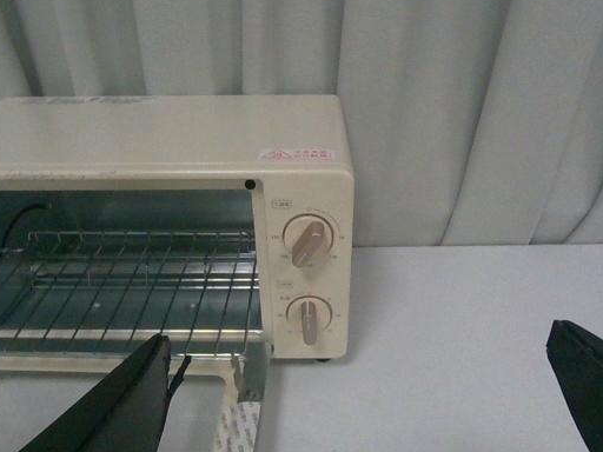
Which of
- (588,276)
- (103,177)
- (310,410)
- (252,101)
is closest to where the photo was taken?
(103,177)

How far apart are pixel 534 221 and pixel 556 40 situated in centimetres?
22.0

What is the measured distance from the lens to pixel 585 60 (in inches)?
17.38

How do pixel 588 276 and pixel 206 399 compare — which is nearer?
pixel 206 399

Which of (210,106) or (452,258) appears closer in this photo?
(210,106)

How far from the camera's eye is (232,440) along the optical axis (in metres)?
0.348

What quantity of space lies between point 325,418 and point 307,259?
14.3cm

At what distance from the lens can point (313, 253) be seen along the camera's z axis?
33.3 centimetres

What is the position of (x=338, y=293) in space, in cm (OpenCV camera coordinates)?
(2.9, 5.3, 36.4)

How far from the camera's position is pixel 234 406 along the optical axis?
1.189ft

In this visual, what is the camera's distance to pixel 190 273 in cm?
48.8

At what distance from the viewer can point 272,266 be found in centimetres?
35.1

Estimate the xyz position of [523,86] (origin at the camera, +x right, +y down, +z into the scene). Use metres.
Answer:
(0.218, -0.137, 0.459)

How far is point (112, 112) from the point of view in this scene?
43.8 centimetres

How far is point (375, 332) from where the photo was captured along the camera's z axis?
1.541ft

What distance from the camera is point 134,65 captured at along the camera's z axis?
1.584 feet

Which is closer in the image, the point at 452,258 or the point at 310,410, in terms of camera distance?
the point at 310,410

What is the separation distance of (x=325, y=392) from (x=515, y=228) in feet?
1.087

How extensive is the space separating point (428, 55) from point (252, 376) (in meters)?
0.348

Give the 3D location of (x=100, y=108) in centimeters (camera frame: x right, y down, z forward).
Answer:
(-19.1, -11.1, 44.6)

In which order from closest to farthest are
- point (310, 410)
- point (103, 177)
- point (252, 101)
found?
point (103, 177)
point (310, 410)
point (252, 101)

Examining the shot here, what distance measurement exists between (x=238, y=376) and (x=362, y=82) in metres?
0.305

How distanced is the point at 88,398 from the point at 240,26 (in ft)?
1.442
